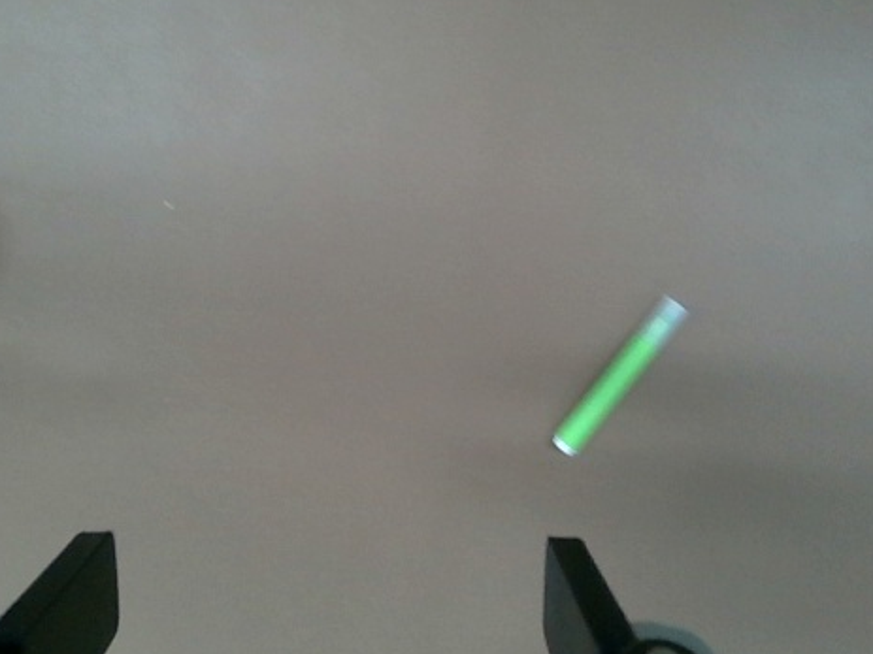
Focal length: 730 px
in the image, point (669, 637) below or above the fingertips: below
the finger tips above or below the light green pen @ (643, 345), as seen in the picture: below
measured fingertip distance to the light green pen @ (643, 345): 39.5cm
